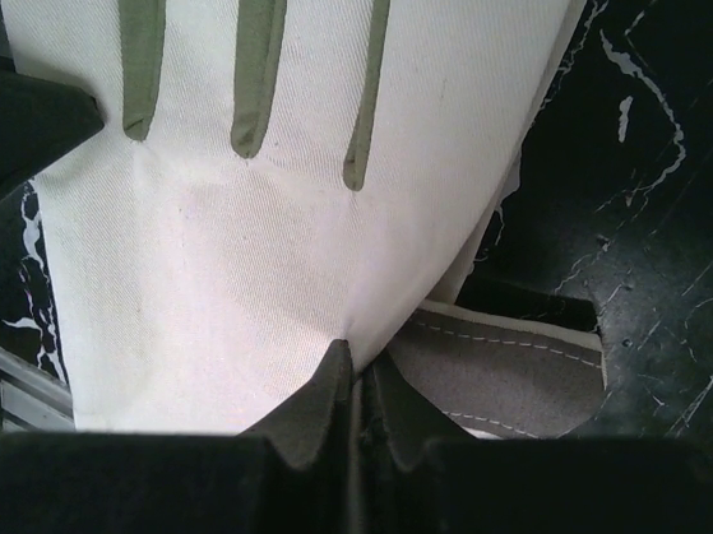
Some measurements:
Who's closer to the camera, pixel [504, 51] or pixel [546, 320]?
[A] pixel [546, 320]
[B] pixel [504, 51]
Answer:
B
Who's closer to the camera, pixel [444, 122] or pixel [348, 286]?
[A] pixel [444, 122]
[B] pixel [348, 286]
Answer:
A
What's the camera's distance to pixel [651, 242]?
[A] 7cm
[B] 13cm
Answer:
B
